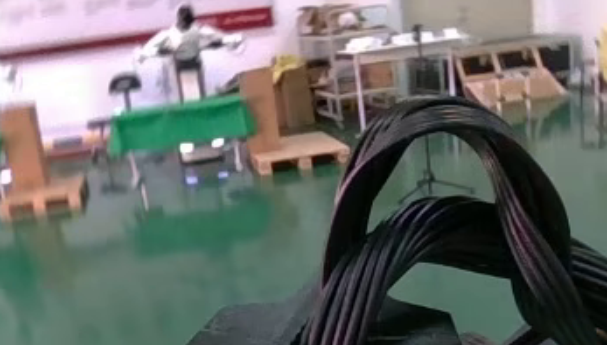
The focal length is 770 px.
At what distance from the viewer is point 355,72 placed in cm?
734.6

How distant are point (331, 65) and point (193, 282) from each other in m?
3.722

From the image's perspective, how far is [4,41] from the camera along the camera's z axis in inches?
296.38

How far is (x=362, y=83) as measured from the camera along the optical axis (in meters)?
7.523

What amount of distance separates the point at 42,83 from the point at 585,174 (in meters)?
5.164

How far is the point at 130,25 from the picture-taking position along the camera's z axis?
7.793 meters

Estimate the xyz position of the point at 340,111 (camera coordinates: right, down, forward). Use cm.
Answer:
(35.6, -57.9, 759.1)

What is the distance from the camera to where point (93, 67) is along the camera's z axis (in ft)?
25.411

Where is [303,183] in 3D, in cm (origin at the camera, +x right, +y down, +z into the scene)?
(-0.2, 9.2, 594.5)

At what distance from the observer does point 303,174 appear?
6.293 m

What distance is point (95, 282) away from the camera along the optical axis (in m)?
4.284

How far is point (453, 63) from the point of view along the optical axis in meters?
7.776

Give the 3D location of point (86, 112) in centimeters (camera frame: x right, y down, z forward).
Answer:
(-218.7, -58.5, 779.0)

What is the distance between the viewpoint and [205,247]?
15.325 ft
